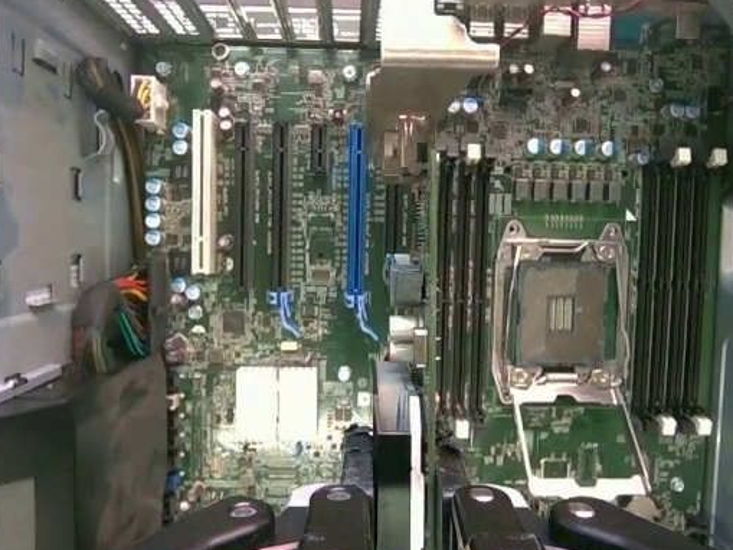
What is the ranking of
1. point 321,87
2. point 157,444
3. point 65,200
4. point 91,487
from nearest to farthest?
point 91,487
point 65,200
point 157,444
point 321,87

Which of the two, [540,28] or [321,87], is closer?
[540,28]

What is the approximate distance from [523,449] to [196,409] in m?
0.178

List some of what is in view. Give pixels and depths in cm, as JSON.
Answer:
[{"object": "card", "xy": [398, 493], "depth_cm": 12.8}, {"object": "empty processor socket", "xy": [560, 314], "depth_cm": 31.7}]

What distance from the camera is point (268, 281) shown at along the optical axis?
12.32 inches

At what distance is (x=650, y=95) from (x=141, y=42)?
11.00 inches

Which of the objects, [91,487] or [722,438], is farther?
[722,438]

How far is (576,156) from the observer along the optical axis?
311 mm

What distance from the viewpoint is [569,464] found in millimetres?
324

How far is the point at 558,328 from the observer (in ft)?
1.040

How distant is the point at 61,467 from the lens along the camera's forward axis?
196mm

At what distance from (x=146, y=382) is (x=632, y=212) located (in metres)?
0.272

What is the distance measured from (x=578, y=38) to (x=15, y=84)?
9.88 inches

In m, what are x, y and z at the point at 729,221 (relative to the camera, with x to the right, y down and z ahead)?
(0.204, -0.030, 0.314)

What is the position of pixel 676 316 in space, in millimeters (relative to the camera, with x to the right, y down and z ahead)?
(174, 23, 316)

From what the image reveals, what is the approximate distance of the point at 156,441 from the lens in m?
0.279

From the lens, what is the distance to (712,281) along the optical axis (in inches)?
12.58

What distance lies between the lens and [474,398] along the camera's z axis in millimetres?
316
